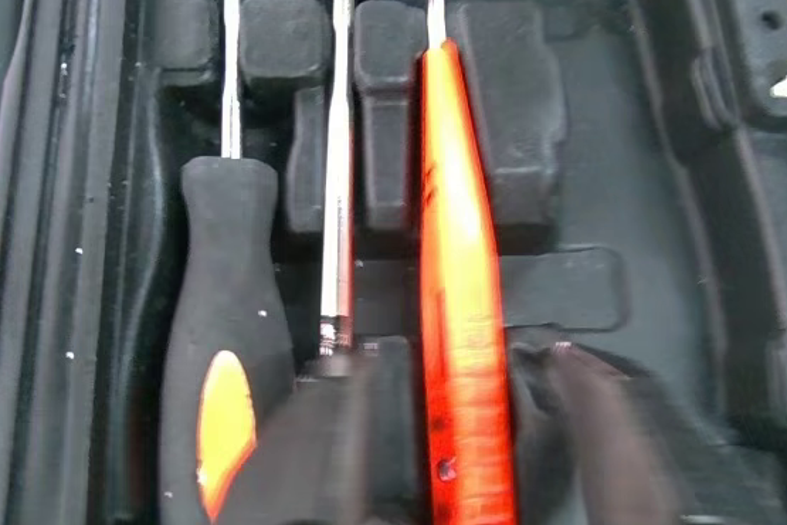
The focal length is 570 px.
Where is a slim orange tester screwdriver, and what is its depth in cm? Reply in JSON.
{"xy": [457, 348], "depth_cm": 9.8}
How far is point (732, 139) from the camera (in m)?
0.12
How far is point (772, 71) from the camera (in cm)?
11.1
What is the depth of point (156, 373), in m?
0.10
